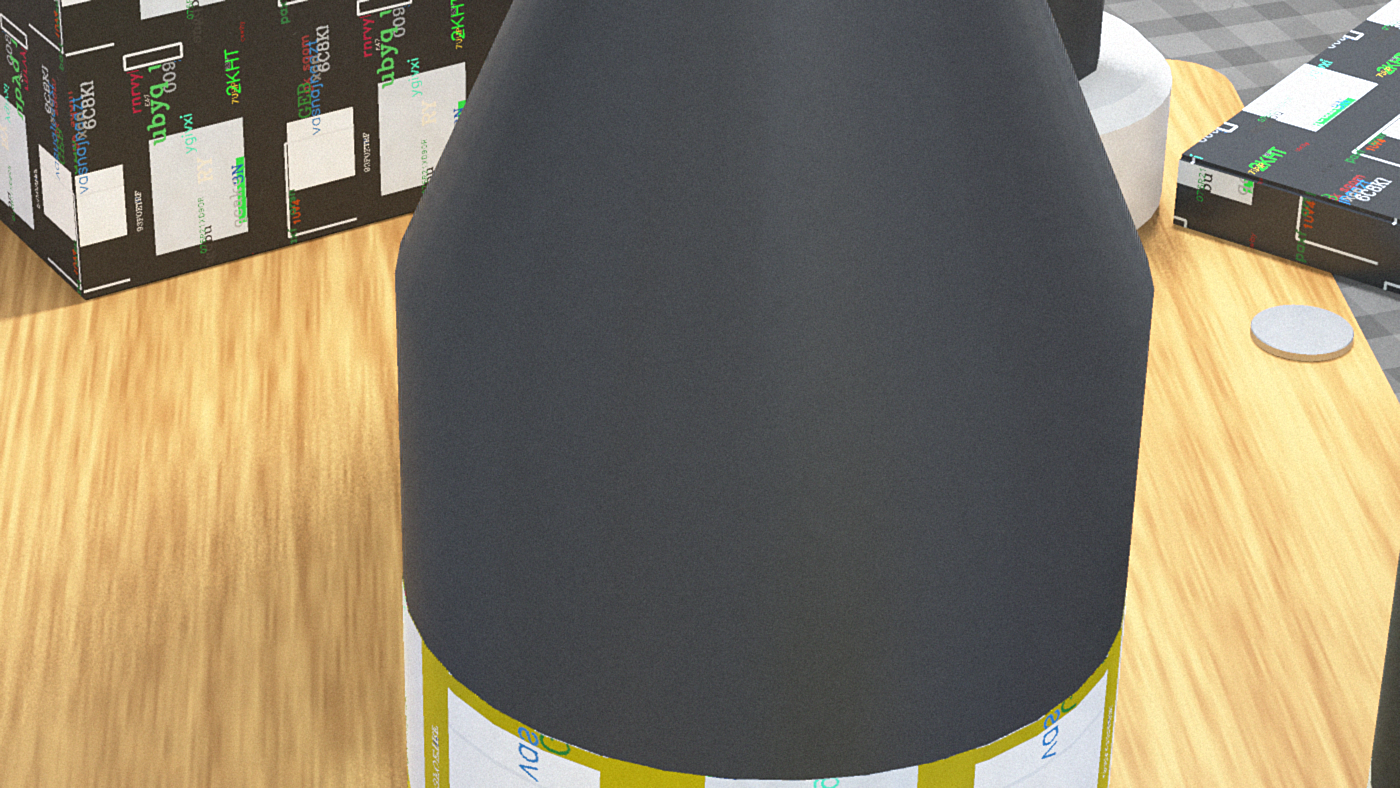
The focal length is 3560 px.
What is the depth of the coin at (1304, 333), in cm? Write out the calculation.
Real span ≈ 2.1 cm
Opposite edges: (1250, 333), (1353, 333)
Span in the image = 1353 − 1250 = 103 px
Depth = focal length × real span / span in the image = 3560 × 2.1 / 103 = 72.6 cm
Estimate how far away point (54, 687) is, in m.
0.616
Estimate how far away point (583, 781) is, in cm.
34.8
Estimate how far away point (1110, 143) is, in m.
0.748
